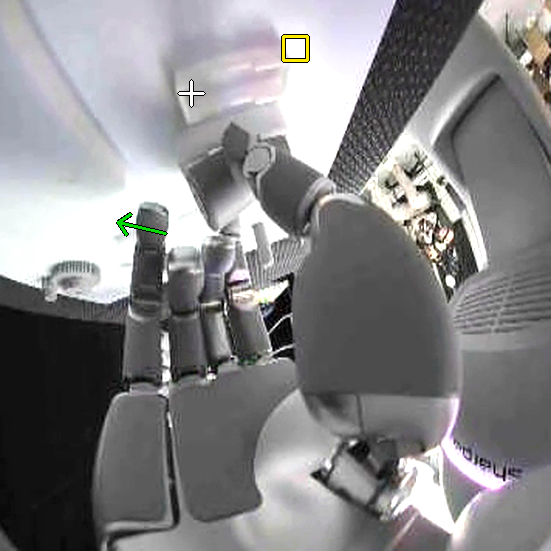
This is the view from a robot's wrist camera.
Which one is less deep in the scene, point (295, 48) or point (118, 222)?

Point (295, 48).

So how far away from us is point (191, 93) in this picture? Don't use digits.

Eight centimetres.

